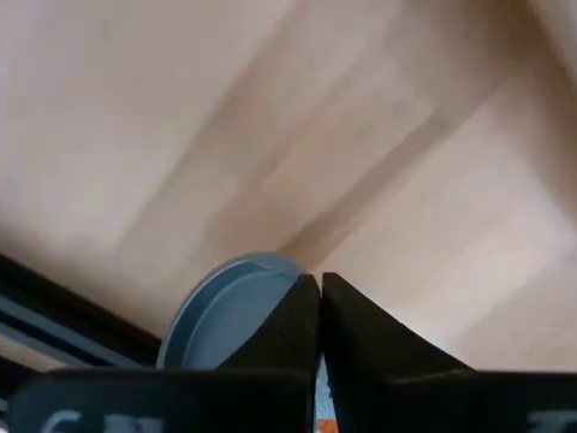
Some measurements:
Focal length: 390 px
[request] Report the point-to-point distance between the surface at [432, 140] and the surface at [332, 235]. Use centimetres. Don't use digits.
[reply] Six centimetres
[request] How far from the camera would you say the surface at [513, 118] is in centimetres? Don't use digits.
[reply] Seventeen centimetres
[request] Calculate the distance from the surface at [299, 49] to the surface at [99, 162]. Use centimetres. Don't use digits.
[reply] Nine centimetres
[request] What's the depth of the surface at [299, 49] in this frame in centimetres? Don't use digits.
[reply] Fourteen centimetres
[request] Give me the range from the camera to the surface at [99, 162]. Use centimetres. Don't use digits.
[reply] Fifteen centimetres
[request] Distance of the surface at [427, 297] from the lens in centimetres? Don't use digits.
[reply] Twenty centimetres
[request] Between the surface at [87, 143] and the surface at [427, 297], how far is it in centimetres? Don't use digits.
[reply] Seventeen centimetres
[request] Distance of the surface at [87, 143] from the lens in centimetres? Don't use digits.
[reply] Fifteen centimetres
